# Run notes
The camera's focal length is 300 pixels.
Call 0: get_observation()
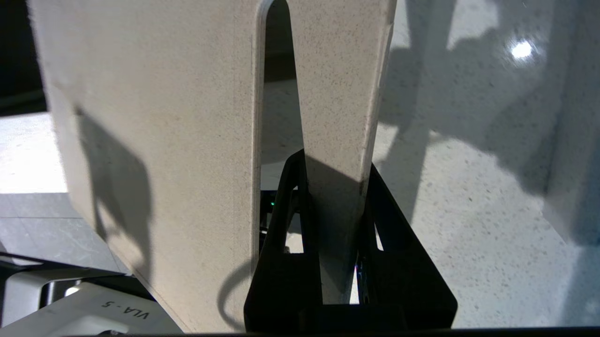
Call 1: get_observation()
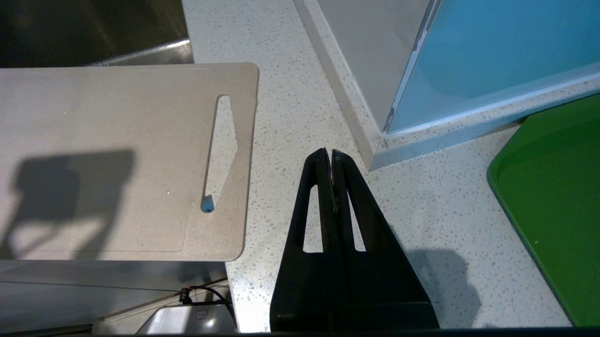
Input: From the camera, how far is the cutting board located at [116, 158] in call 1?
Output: It's 32.6 cm away.
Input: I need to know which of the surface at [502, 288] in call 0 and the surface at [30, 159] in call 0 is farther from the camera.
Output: Looks like the surface at [30, 159] in call 0.
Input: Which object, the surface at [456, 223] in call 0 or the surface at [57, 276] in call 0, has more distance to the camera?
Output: The surface at [57, 276] in call 0 lies farther out.
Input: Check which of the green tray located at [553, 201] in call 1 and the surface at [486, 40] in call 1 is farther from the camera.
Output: The green tray located at [553, 201] in call 1 sits farther back.
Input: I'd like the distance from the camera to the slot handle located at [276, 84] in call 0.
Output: Close to 24.4 cm.
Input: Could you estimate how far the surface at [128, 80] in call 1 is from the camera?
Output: I'd estimate 37.4 cm.
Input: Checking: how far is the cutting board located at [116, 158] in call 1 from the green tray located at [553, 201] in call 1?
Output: Around 46.3 cm, point to point.
